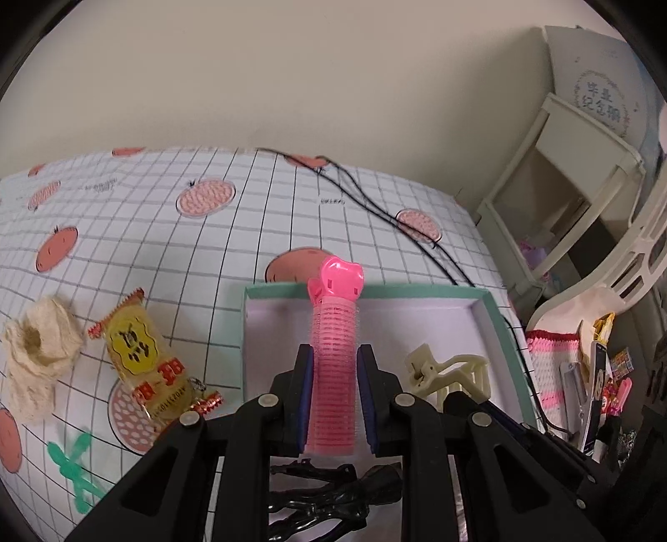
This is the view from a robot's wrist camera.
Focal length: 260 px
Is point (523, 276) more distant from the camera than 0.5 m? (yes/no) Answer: No.
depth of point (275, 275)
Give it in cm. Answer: 21.0 cm.
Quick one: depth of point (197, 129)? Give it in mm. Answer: 312 mm.
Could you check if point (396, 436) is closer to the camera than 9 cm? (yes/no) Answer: Yes.
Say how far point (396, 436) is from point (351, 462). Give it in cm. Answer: 9.9 cm.
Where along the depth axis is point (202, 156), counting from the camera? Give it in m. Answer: 0.284 m.
